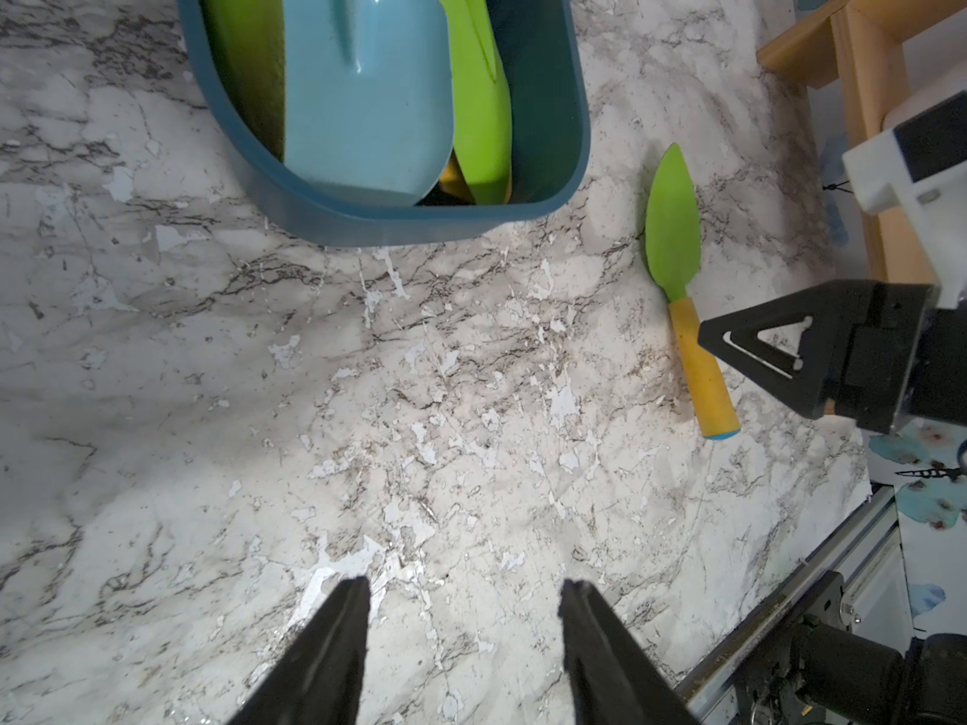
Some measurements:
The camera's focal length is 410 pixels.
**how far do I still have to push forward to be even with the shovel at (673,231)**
0.275 m

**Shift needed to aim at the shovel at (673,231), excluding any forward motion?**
0.169 m to the right / 0.034 m up

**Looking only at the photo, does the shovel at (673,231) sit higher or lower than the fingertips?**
higher

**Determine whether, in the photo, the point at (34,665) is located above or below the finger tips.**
below

